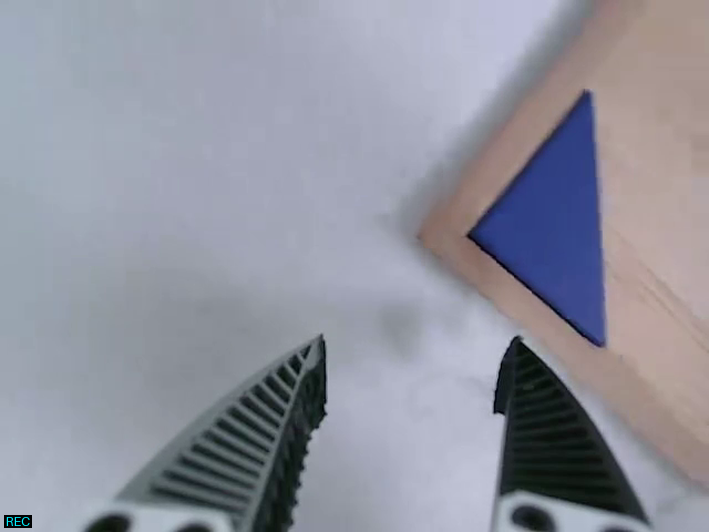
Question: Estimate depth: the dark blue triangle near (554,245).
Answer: approx. 5.3 in

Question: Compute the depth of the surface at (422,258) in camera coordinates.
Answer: approx. 5.6 in

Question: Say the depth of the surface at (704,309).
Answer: approx. 5.6 in

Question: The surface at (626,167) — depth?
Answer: approx. 5.4 in

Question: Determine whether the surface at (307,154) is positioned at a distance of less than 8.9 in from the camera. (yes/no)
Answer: yes

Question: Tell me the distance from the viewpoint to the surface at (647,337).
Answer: approx. 5.6 in

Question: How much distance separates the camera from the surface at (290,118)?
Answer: approx. 5.5 in

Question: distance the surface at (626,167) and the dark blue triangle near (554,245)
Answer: approx. 1.2 in

